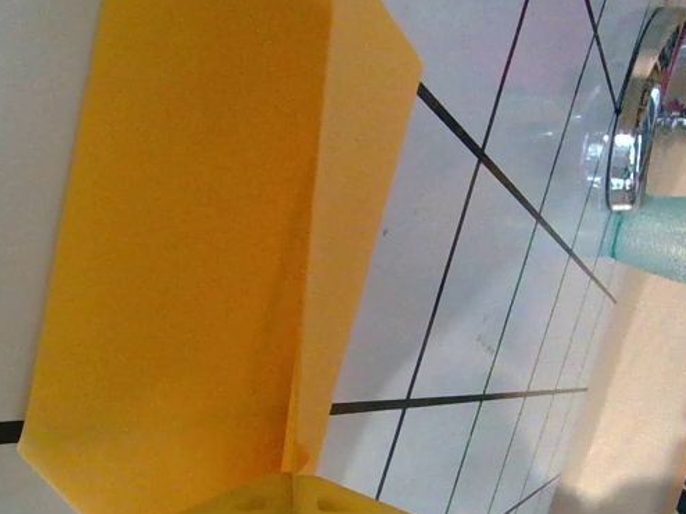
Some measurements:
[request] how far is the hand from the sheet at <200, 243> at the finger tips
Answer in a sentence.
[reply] Distance is 5.1 cm.
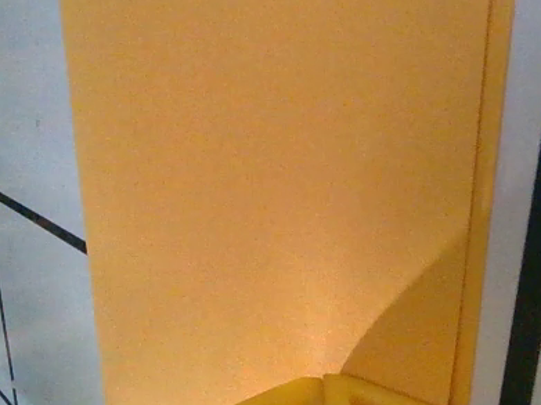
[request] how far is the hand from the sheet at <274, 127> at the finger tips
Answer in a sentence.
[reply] Distance is 4.8 cm.
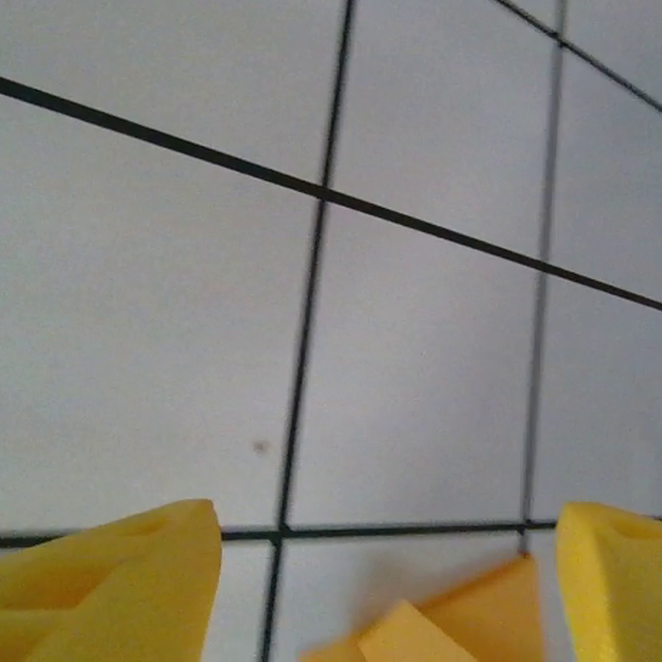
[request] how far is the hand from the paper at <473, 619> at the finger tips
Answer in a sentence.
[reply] Distance is 12.7 cm.
